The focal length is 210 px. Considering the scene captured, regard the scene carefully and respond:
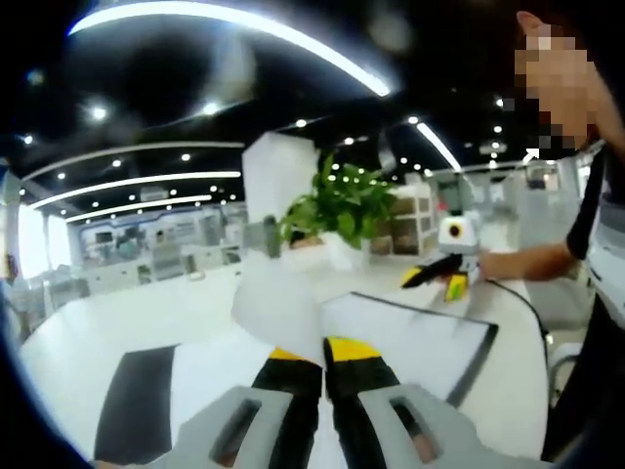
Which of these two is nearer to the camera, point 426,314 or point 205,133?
point 426,314

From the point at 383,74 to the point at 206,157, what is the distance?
12.069 ft

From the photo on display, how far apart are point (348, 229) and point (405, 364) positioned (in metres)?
0.400

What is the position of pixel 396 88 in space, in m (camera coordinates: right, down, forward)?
(1.123, -2.223, 2.324)

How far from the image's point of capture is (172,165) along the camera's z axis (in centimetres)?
348.6

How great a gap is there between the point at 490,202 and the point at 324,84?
14.788 ft

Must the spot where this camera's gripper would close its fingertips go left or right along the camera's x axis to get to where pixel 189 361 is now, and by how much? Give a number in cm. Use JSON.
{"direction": "left", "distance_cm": 18.4}

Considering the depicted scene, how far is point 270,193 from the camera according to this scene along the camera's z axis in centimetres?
322.7

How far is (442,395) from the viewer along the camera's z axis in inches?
4.88

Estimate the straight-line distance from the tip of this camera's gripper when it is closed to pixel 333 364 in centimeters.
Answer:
5.0

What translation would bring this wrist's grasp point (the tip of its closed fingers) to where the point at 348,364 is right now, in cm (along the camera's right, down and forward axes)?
(1.4, 0.0, -5.1)

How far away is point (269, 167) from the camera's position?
10.354 ft

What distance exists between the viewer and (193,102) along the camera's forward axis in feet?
6.479

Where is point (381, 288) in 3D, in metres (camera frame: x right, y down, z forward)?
(0.135, 0.110, 0.442)

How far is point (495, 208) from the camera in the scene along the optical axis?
3.686 meters

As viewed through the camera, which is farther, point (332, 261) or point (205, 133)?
point (205, 133)

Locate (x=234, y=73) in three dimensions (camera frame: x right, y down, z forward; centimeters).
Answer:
(-102.4, -197.1, 173.3)

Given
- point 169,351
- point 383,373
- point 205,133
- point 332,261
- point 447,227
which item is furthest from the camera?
point 205,133

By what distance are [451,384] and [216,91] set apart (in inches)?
123.06

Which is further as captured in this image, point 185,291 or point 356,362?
point 185,291

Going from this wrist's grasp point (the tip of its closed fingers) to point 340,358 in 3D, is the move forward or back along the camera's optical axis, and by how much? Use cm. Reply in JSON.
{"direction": "back", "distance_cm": 4.6}

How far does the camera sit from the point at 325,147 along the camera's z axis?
13.242 ft

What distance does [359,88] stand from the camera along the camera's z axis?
239.3 cm

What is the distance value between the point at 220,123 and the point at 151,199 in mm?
2799

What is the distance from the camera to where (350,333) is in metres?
0.277

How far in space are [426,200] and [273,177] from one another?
2.819m

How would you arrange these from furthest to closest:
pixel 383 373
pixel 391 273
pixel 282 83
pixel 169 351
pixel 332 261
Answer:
pixel 282 83 → pixel 332 261 → pixel 391 273 → pixel 169 351 → pixel 383 373
